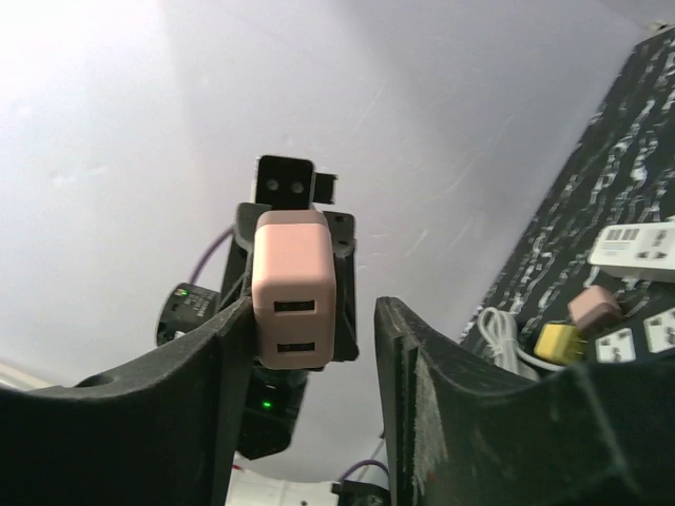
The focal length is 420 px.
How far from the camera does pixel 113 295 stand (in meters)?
0.716

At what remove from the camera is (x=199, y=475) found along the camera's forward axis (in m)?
0.082

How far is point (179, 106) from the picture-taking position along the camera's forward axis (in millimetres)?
659

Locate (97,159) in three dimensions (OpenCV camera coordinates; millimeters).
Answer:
(-392, -159, 670)

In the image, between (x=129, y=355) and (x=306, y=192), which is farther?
(x=129, y=355)

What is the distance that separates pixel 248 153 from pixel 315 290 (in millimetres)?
600

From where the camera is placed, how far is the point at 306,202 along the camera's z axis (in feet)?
1.018

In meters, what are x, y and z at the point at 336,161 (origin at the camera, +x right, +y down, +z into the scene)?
(-0.002, -0.157, 0.685)

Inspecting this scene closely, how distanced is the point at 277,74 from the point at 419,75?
226mm

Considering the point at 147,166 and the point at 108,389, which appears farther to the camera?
the point at 147,166

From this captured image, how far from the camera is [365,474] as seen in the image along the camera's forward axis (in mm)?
785

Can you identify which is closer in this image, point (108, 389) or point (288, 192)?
point (108, 389)

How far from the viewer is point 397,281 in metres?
0.727

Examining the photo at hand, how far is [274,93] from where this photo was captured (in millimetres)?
661

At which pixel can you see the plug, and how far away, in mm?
(295,286), 122 mm

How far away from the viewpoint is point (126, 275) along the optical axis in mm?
710

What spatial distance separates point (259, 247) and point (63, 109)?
2.303 ft

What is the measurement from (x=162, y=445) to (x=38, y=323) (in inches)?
32.69
